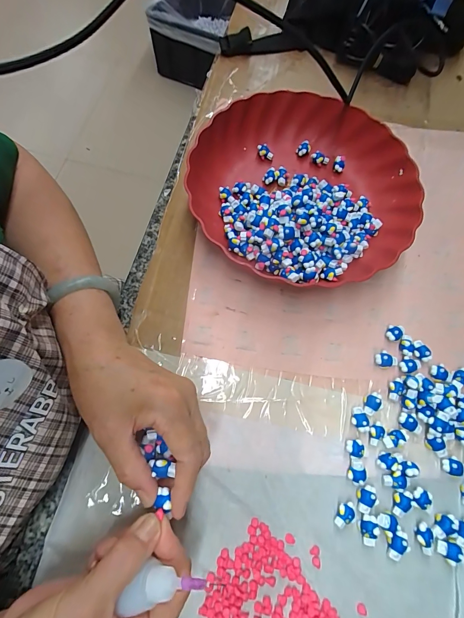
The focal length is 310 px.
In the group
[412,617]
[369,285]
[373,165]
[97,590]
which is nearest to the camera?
[97,590]

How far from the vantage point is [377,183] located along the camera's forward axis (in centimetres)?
38.0

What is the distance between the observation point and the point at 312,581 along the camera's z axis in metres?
0.247

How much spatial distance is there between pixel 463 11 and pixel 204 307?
59.5 centimetres

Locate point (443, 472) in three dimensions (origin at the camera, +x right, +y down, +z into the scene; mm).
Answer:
(190, 147, 281)

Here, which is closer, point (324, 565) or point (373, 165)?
point (324, 565)

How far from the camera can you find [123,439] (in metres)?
0.209

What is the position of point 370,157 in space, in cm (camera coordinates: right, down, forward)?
(17.1, -18.7, 38.6)

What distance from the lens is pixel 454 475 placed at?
0.276 metres

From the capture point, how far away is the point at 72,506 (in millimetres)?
255

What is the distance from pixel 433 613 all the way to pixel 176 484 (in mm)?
230

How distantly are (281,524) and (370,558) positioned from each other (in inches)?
2.96

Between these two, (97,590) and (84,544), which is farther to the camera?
(84,544)

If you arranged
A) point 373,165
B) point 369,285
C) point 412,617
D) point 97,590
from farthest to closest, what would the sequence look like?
point 373,165, point 369,285, point 412,617, point 97,590

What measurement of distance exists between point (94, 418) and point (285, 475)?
0.168 meters

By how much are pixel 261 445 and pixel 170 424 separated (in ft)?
0.374

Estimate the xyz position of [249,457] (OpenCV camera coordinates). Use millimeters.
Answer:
(15, 131, 276)

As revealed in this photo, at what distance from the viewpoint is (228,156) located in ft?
1.239

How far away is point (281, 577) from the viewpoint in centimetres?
24.6

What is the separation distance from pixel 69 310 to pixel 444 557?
36.4 cm

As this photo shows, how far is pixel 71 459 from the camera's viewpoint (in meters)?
0.278

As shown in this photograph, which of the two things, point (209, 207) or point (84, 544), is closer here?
point (84, 544)

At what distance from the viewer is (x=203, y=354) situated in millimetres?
305
